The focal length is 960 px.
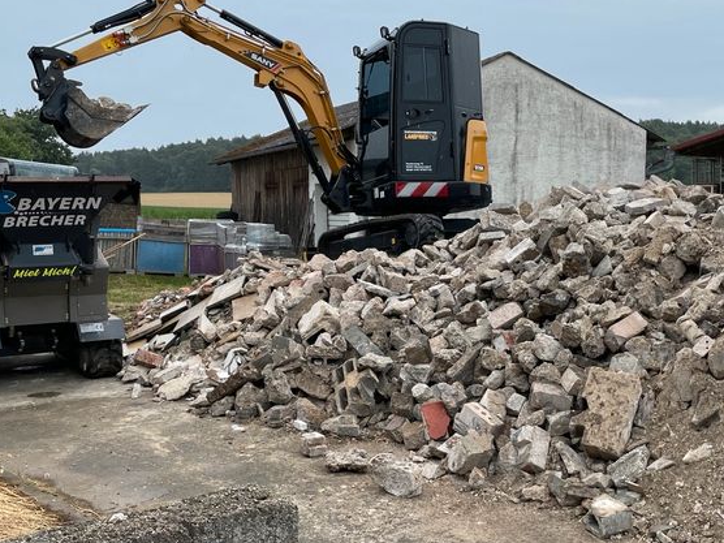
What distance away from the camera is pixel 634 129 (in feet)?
96.0

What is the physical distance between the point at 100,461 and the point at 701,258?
5151 mm

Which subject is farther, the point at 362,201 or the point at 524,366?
the point at 362,201

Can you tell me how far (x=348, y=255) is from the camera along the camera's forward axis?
11.5m

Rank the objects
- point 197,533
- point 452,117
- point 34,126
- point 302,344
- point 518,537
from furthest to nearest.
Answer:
point 34,126 > point 452,117 > point 302,344 > point 518,537 > point 197,533

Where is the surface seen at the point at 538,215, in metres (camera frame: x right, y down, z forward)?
(1.88, -0.60, 10.10)

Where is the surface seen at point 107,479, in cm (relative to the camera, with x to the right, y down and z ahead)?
(-187, 154, 720)

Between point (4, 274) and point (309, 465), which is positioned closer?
point (309, 465)

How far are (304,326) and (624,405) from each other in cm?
382

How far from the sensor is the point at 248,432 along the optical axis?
8429 mm

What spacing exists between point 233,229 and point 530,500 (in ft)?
61.3

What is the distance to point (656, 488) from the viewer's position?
5.87 m

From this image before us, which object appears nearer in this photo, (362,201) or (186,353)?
(186,353)

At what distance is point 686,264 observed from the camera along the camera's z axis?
796cm

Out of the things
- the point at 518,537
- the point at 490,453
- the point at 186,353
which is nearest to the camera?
the point at 518,537

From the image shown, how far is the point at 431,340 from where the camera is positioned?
27.7ft

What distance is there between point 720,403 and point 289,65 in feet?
32.6

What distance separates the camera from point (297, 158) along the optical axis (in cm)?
2769

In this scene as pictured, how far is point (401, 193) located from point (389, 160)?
0.50 meters

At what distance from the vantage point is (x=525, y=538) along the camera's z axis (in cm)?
566

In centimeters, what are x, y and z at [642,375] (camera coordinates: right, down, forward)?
(206, 76, 689)

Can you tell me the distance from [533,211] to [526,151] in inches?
656

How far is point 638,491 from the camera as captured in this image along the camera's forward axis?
19.6 feet
